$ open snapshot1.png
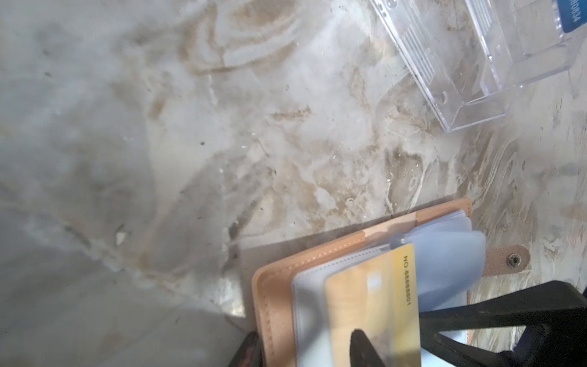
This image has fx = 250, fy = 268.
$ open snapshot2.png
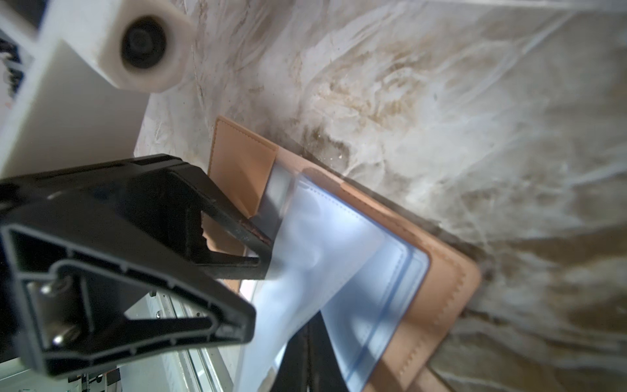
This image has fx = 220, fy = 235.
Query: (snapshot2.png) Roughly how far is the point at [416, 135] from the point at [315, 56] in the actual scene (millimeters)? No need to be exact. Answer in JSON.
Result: {"result_mm": 68}
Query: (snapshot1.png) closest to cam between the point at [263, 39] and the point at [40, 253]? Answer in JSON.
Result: {"result": "point at [40, 253]"}
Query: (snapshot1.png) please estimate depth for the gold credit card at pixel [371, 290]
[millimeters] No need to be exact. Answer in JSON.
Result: {"result_mm": 109}
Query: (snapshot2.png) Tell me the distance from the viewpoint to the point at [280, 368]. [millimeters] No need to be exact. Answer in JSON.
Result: {"result_mm": 64}
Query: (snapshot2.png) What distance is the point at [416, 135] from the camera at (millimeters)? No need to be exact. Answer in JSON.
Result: {"result_mm": 82}
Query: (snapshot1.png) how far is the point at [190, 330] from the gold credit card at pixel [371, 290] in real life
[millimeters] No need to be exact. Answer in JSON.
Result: {"result_mm": 75}
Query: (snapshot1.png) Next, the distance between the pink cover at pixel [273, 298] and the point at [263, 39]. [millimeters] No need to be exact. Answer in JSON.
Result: {"result_mm": 89}
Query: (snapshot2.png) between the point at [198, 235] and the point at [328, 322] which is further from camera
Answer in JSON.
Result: {"result": "point at [198, 235]"}
